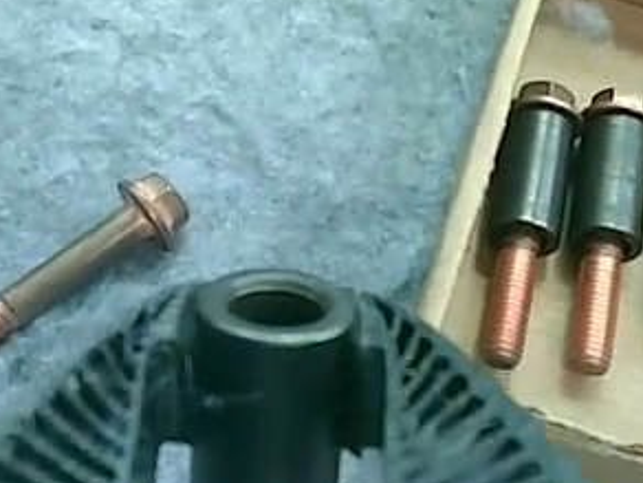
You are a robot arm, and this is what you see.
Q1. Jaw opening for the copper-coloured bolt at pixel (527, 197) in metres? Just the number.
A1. 0.017

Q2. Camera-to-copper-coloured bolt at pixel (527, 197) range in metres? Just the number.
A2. 0.233

